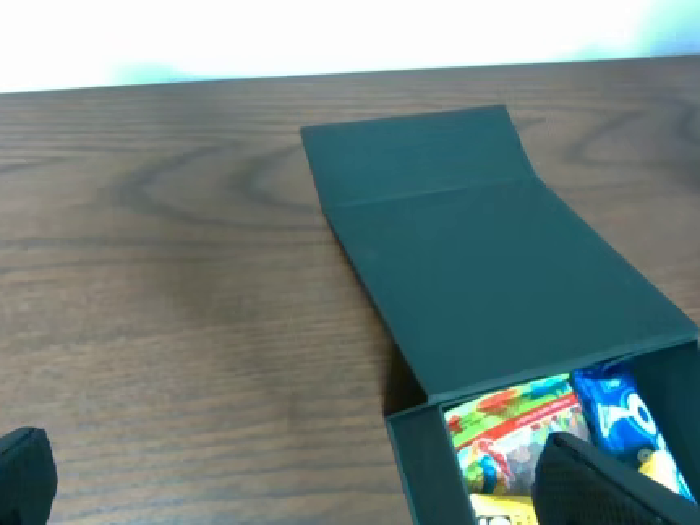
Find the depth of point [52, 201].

About 0.363 meters.

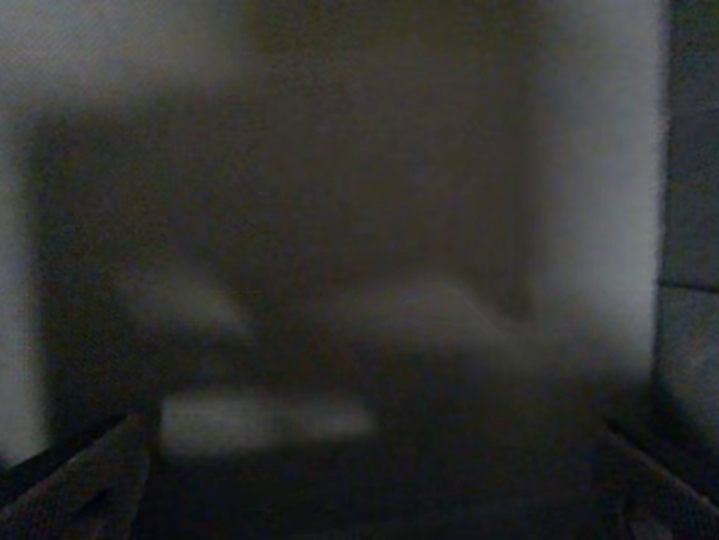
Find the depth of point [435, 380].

About 0.120 meters.

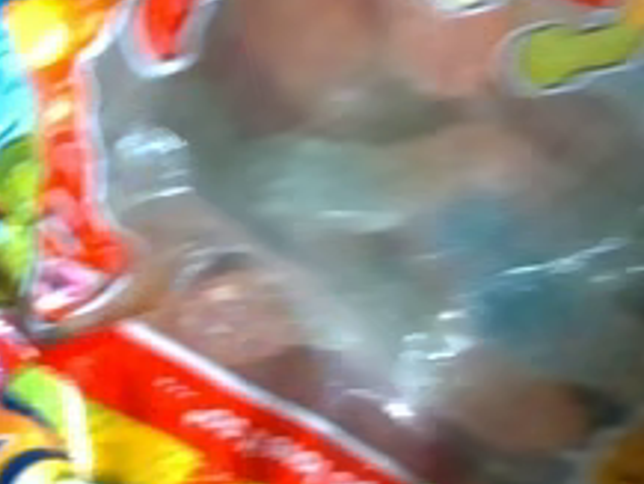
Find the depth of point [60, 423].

About 0.111 meters.

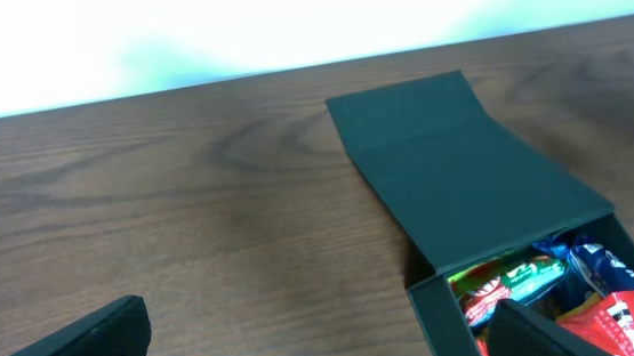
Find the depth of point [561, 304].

About 0.362 meters.

